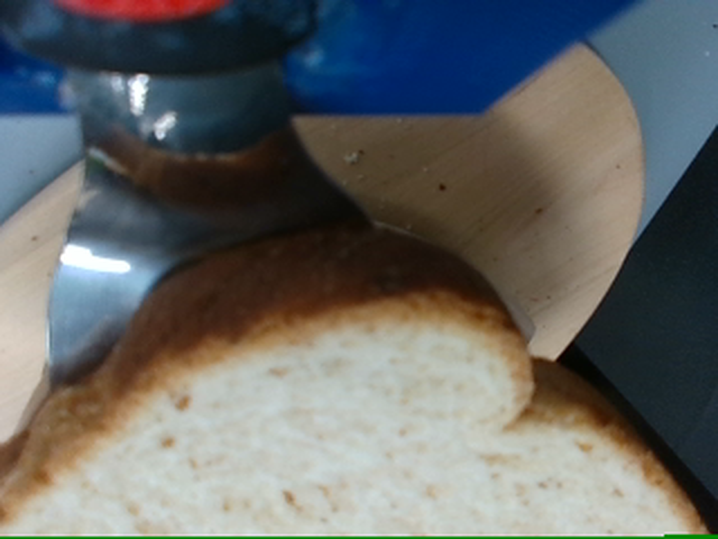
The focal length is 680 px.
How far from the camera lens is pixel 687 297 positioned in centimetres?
21.7
